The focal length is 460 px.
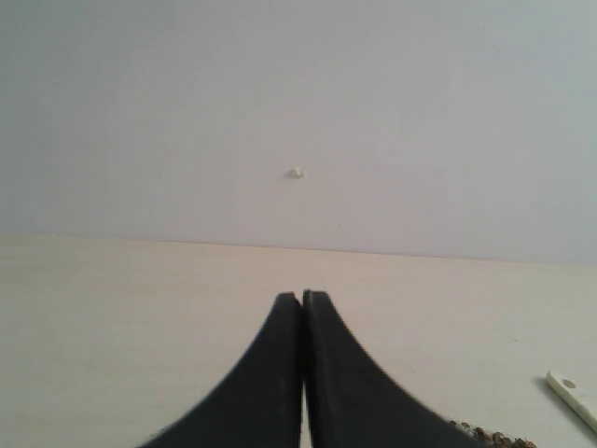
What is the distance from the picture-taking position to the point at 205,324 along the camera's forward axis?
1.677 ft

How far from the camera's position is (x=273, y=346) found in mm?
88

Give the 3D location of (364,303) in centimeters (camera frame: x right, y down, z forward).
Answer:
(8.8, 13.0, 59.7)

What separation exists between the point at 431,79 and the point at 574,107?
22.7 centimetres

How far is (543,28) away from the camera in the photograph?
0.63m

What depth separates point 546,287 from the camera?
0.71 meters

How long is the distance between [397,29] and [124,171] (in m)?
0.42

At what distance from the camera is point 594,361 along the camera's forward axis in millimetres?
538

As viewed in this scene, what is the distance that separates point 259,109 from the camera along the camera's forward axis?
0.63 meters

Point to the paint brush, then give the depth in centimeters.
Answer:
(570, 388), 46.8 centimeters

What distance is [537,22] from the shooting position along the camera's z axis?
62.6 centimetres

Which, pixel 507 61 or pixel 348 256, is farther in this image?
pixel 348 256

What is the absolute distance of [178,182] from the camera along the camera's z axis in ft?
2.17

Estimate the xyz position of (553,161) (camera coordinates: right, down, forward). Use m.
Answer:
(0.396, -0.064, 0.715)

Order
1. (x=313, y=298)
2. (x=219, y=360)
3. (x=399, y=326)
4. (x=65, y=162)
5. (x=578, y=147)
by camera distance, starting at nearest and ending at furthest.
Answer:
(x=313, y=298)
(x=219, y=360)
(x=399, y=326)
(x=65, y=162)
(x=578, y=147)

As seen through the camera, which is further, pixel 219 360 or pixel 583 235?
pixel 583 235

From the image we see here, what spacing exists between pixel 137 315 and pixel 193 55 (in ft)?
1.07

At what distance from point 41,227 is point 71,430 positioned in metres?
0.39
